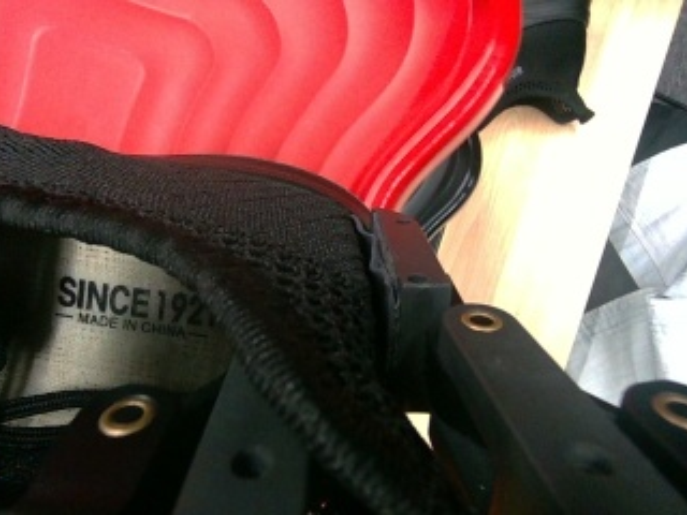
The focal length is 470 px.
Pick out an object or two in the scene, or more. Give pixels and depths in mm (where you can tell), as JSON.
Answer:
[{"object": "red tray", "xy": [224, 74], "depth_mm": 176}, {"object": "black shoe", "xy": [194, 245]}]

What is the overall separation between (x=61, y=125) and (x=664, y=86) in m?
1.244

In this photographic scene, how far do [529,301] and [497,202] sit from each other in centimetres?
10.5

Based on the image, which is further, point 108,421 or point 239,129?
point 239,129

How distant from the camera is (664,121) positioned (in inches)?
21.27

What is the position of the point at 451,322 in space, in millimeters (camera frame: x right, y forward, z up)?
(18, 80, -11)

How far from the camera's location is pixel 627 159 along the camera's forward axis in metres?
0.462

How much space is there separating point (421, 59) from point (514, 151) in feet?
1.061

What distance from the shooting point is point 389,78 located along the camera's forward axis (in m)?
0.195

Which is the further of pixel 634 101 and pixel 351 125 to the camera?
pixel 634 101

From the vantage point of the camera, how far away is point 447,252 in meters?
0.494

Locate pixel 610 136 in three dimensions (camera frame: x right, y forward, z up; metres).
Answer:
(0.262, 0.466, 0.119)

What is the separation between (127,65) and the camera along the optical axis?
16.6 cm

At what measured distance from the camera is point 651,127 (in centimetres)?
53.7

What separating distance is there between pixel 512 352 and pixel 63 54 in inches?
6.91

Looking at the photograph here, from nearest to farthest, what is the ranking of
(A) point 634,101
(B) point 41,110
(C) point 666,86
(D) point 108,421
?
1. (D) point 108,421
2. (B) point 41,110
3. (A) point 634,101
4. (C) point 666,86

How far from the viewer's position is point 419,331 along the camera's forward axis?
87mm

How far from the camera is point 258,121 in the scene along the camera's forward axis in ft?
0.599
